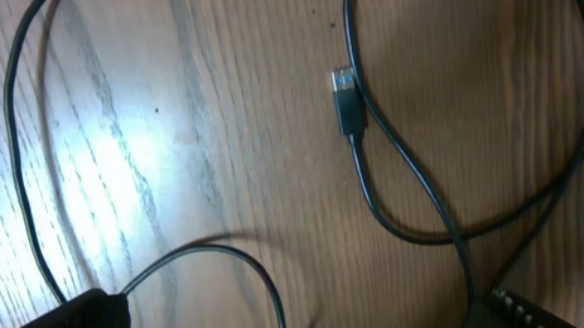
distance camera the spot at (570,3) Somewhere near 24.5 cm.
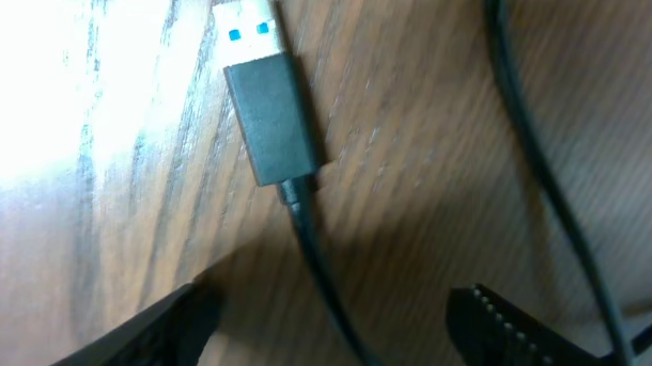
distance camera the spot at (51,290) Somewhere near 9.2 cm.
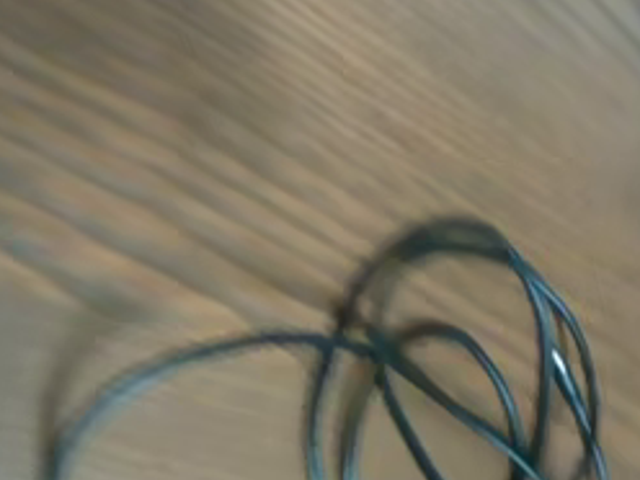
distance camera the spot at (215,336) Somewhere near 28.8 cm.
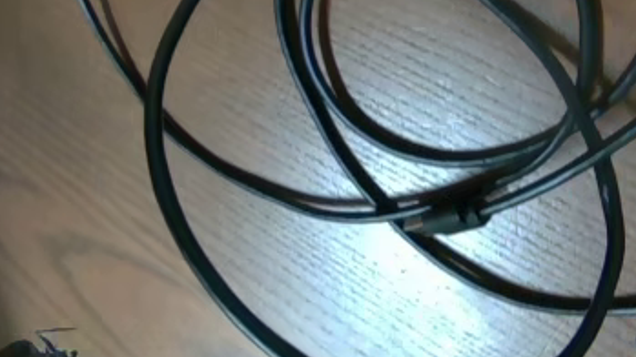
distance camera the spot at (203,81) Somewhere near 25.1 cm.
